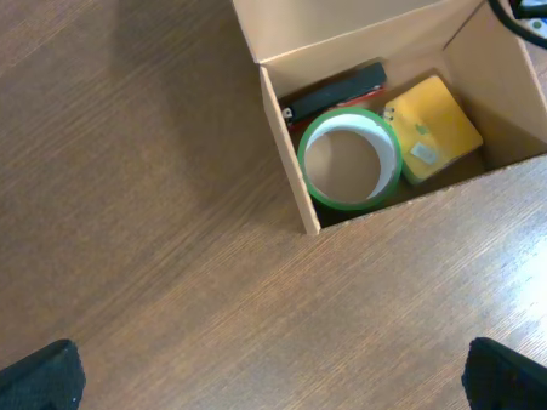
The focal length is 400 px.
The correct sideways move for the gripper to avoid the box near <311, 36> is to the left.
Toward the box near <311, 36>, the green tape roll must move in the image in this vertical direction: up.
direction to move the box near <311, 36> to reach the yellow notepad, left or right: right
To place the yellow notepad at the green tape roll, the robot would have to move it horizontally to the left in the image.
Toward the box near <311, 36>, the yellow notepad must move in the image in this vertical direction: up.
